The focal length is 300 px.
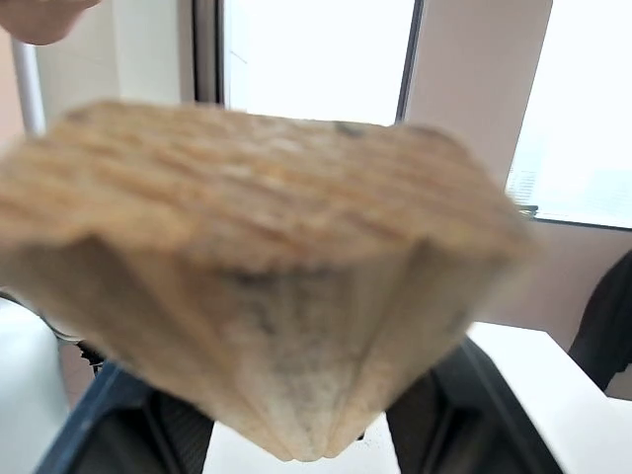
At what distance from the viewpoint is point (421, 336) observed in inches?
2.09

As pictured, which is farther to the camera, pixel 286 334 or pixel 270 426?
pixel 270 426

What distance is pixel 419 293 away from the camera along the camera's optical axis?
4.6 cm

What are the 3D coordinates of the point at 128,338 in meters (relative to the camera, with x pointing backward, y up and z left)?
(-0.048, -0.014, 0.029)

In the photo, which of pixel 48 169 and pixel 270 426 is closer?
pixel 48 169

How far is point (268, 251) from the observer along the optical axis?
0.04 metres

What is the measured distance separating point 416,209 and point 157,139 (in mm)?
42

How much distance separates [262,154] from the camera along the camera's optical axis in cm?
4.8

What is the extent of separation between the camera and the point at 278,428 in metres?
0.07

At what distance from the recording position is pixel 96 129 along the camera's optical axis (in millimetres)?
48

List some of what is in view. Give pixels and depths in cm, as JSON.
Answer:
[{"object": "end grain", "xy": [268, 197], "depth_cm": 4.4}]

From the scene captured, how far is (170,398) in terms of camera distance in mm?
60

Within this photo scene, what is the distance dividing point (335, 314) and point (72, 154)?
0.05m

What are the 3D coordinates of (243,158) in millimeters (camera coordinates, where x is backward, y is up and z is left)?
(-47, 15, 10)

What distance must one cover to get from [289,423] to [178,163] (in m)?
0.06

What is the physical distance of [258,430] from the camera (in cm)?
6.9

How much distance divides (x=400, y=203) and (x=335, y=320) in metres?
0.02
